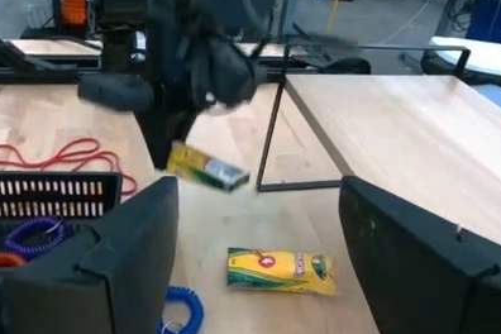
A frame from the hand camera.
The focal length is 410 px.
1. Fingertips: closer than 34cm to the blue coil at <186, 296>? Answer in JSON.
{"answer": true}
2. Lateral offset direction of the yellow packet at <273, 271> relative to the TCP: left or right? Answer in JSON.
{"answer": "right"}
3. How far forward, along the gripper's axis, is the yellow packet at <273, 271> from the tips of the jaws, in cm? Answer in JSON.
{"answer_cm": 18.9}
